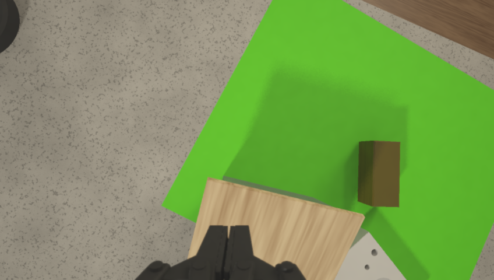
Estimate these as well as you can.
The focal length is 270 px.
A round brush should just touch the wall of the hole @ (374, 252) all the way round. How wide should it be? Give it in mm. roughly 8 millimetres
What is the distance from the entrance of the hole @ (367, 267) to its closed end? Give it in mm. roughly 7 millimetres
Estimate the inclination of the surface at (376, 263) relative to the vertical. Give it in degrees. roughly 90 deg
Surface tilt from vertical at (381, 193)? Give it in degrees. roughly 90 deg
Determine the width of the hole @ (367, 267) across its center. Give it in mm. roughly 6 millimetres
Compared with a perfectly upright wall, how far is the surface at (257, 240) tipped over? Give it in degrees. roughly 67 deg
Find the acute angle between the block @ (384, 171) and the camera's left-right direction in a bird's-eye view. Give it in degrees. roughly 88 deg
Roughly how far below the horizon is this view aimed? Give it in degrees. roughly 84 deg
